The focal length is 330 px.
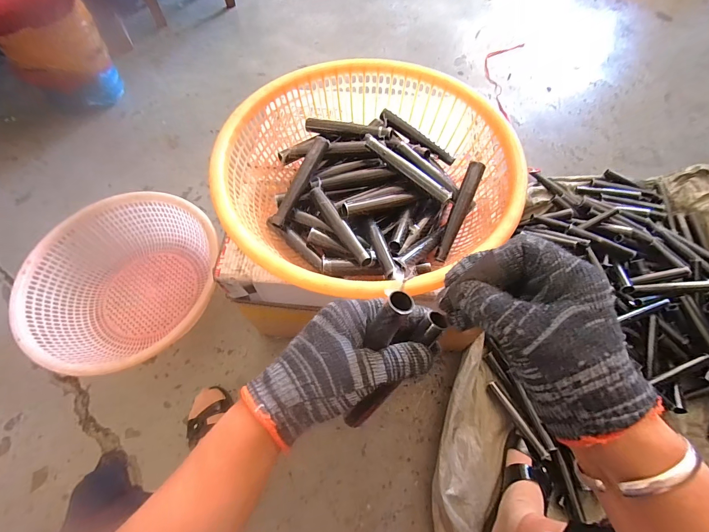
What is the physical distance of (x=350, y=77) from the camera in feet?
1.763

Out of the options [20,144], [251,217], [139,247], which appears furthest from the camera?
[20,144]

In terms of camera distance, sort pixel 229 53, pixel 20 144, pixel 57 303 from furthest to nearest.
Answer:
pixel 229 53 → pixel 20 144 → pixel 57 303

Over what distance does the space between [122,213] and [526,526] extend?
1.007 m

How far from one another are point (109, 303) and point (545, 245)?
91.0cm

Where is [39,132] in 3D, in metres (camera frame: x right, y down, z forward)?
(-0.973, -0.411, 1.011)

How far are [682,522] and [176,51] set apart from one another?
1623mm

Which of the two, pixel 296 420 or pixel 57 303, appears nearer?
pixel 296 420

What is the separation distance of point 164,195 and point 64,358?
383 millimetres

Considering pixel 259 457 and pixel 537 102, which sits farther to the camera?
pixel 537 102

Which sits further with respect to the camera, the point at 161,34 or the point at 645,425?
the point at 161,34

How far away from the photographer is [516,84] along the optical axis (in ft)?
3.686

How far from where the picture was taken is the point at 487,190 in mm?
488

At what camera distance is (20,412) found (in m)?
0.673

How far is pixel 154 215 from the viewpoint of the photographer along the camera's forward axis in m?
0.811

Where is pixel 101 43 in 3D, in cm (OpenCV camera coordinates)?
(-76.4, -67.0, 98.8)

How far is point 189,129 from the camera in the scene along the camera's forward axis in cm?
103.0

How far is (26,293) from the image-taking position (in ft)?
2.212

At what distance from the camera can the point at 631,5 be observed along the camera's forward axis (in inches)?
51.74

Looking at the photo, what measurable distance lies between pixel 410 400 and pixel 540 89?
1.101 m

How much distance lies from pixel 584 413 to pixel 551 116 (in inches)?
45.54

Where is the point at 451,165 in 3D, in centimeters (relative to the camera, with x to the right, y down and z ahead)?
(16.4, -17.0, 55.4)

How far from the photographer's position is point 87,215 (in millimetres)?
765
